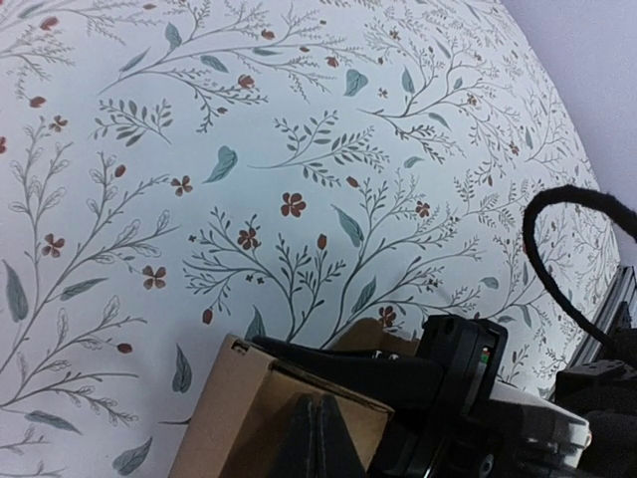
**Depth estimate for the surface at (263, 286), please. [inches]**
Roughly 7.5 in

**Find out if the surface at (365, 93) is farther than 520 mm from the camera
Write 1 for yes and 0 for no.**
0

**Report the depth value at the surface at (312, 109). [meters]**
Roughly 0.231 m

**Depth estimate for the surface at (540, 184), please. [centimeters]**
Roughly 34.1 cm

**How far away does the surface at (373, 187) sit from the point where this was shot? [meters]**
Roughly 0.237 m

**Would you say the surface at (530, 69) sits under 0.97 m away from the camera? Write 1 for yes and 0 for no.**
1

